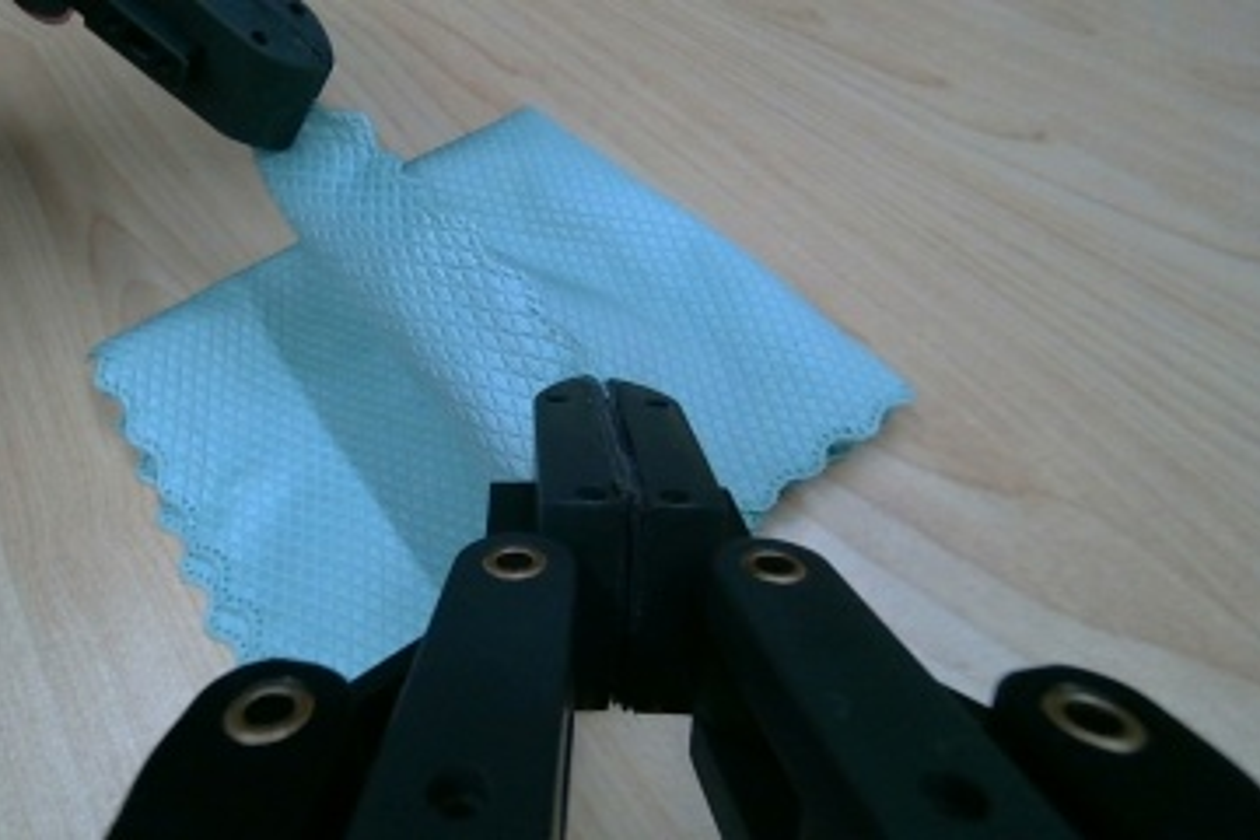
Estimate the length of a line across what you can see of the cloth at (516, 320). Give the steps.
True size ≈ 14.2 cm
Endpoints: (141, 471), (722, 238)
Size in pixels = √((722 - 141)² + (471 - 238)²) = 626 px
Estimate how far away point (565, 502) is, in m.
0.075
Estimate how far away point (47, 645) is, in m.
0.140
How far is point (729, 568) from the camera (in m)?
0.069
